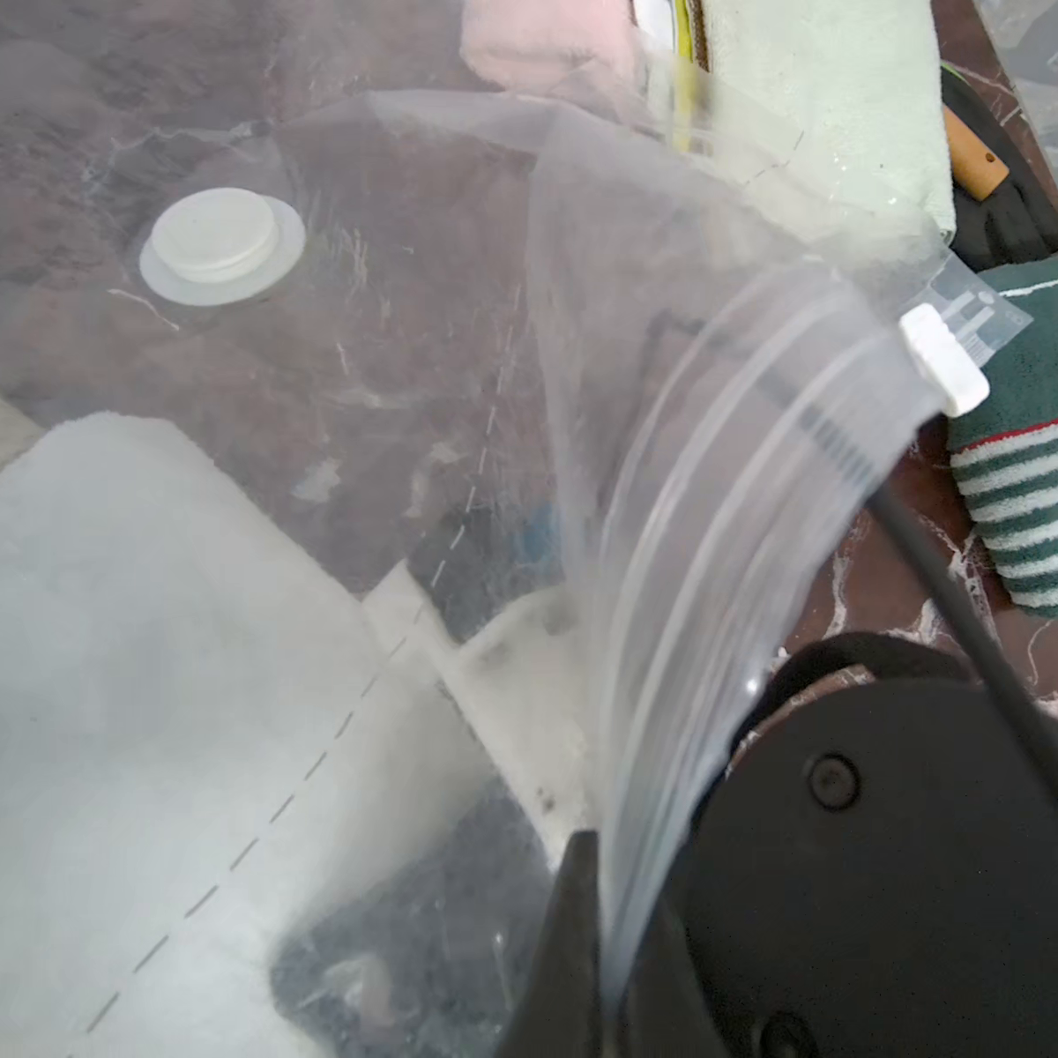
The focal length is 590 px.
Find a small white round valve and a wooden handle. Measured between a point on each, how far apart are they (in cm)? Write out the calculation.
Small white round valve: pixel (224, 248), depth: about 24.3 cm
Wooden handle: pixel (977, 167), depth: about 37.8 cm
Gap in the image plane: about 40.8 cm
Depth gap = 37.8 - 24.3 = 13.5 cm
Total distance = sqrt(gap in the image plane^2 + depth gap^2) = sqrt(40.8^2 + 13.5^2) = 43.0 cm
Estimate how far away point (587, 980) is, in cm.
6.5
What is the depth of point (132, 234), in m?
0.23
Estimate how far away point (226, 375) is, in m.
0.24
